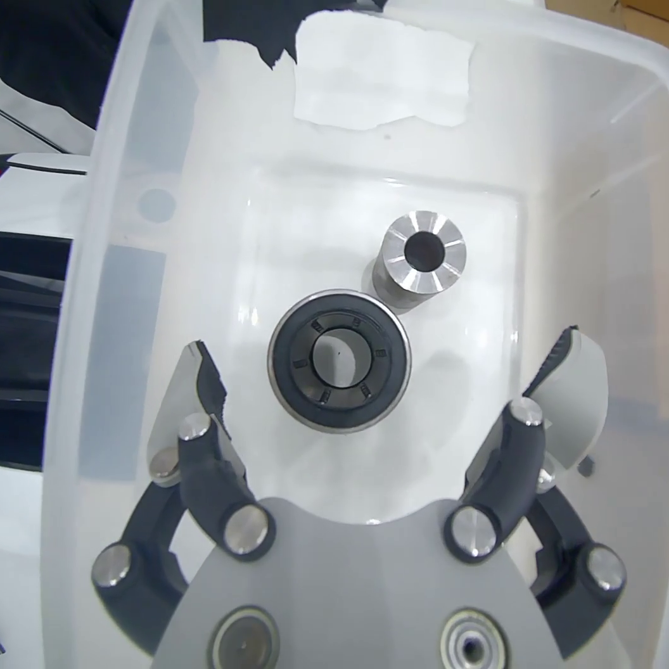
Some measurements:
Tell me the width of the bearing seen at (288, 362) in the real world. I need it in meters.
0.050 meters

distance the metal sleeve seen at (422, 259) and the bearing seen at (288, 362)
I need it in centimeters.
7.3 centimeters

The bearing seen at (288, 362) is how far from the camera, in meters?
0.107 meters

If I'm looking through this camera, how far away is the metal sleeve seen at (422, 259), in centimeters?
13.6 centimeters

